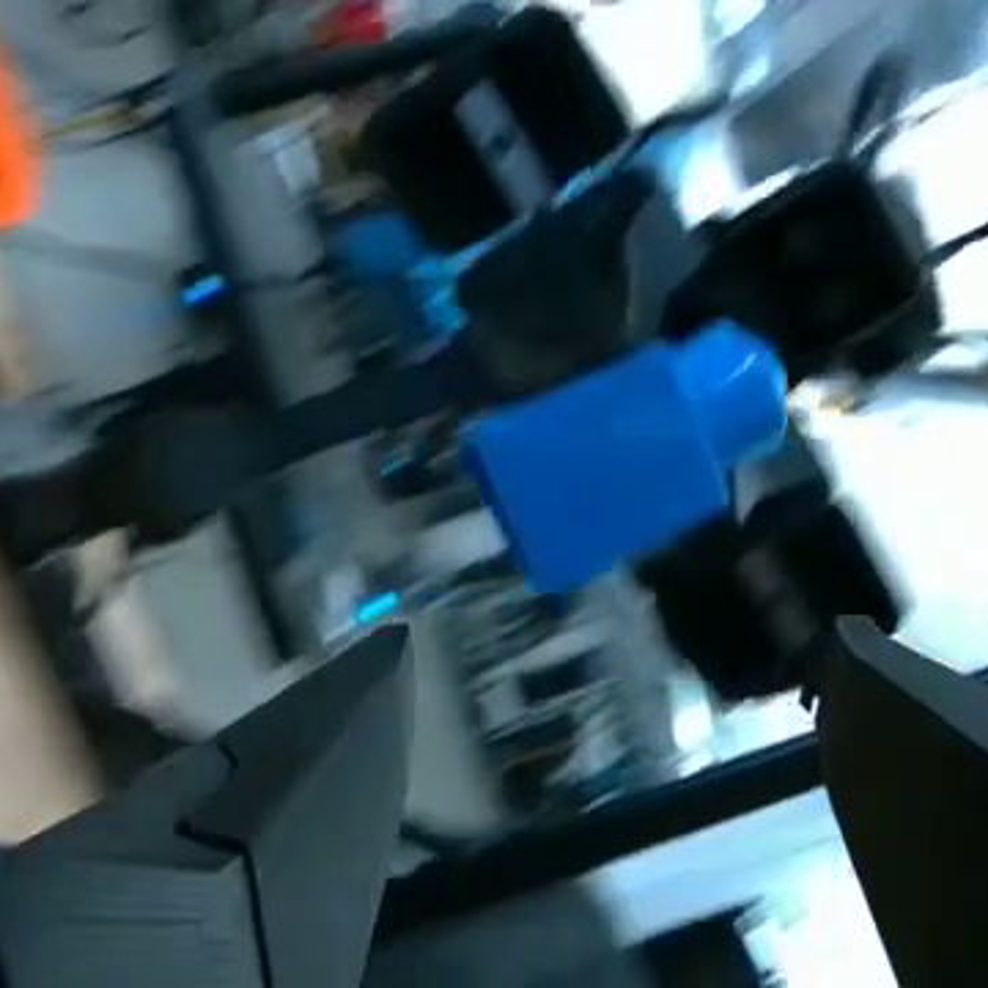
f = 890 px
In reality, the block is 2.9 centimetres wide.
